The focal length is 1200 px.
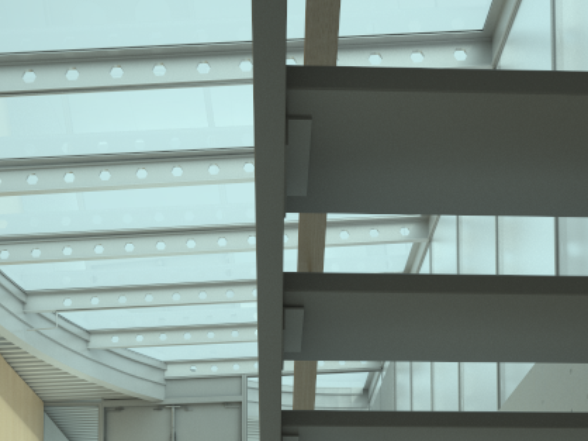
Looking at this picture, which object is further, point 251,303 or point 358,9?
point 251,303

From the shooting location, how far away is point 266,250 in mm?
2267

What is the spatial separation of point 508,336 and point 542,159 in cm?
55

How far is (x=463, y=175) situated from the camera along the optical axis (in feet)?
7.68

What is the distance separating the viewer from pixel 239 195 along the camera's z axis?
11.6 metres

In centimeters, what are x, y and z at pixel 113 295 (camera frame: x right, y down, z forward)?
(-202, 82, 1387)

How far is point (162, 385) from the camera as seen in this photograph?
1694 cm

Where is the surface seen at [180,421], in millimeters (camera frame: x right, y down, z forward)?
(-1599, 2707, 16850)

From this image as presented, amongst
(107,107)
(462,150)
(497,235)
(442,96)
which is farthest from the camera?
(107,107)

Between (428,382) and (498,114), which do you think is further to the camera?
(428,382)

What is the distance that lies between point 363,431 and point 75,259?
961 centimetres

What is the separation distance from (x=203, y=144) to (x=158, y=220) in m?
1.72

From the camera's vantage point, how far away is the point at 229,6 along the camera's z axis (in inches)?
341

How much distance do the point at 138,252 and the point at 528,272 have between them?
18.1 feet

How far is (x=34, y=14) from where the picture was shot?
8574 millimetres

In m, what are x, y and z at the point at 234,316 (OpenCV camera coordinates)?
(-0.74, 1.14, 15.17)

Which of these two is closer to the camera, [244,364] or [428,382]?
[428,382]

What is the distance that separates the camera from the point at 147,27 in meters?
8.82

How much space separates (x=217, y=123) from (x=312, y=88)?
26.9 feet

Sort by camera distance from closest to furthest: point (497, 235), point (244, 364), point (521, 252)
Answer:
1. point (521, 252)
2. point (497, 235)
3. point (244, 364)

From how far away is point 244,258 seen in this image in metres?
13.2

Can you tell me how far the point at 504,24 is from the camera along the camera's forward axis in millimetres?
8765

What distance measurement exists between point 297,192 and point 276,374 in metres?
0.40
